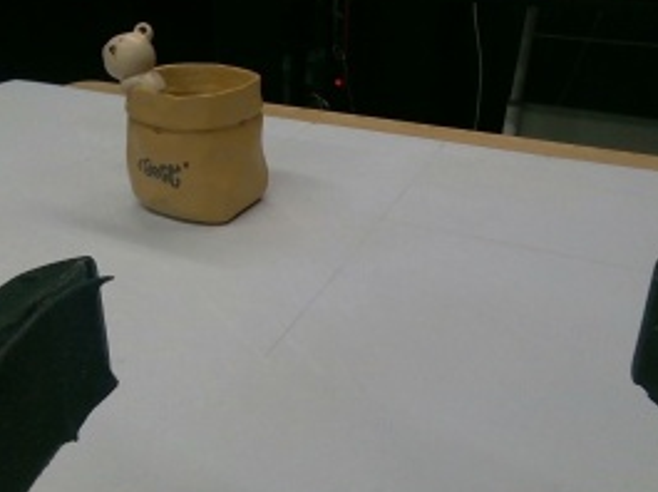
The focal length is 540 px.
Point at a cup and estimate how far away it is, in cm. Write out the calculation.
Pixel: (197, 142)
Edges: (126, 147), (260, 141)
Size in the image = √((260 - 126)² + (147 - 141)²) = 134 px
True size ≈ 7.8 cm
Distance from the camera = focal length × true size / size in the image = 540 × 7.8 / 134 = 31.4 cm
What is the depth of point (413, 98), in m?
1.777
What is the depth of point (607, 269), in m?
0.275
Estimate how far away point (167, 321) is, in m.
0.241
